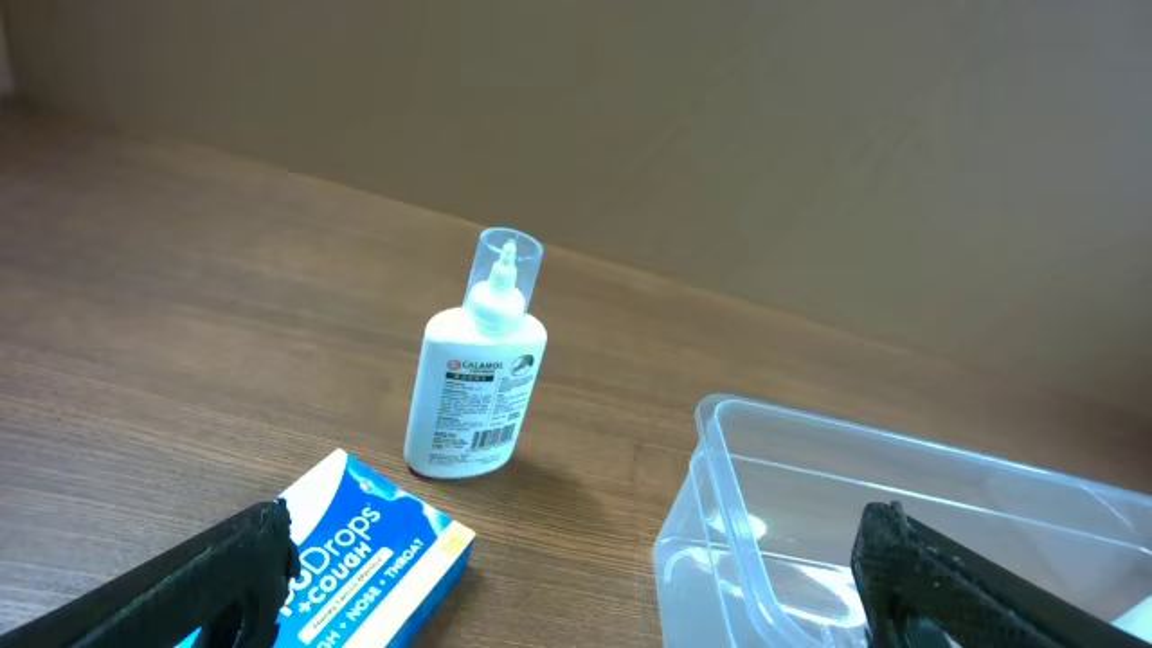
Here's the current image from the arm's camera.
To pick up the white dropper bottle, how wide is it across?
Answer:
60 mm
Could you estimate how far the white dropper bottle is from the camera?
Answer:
281 mm
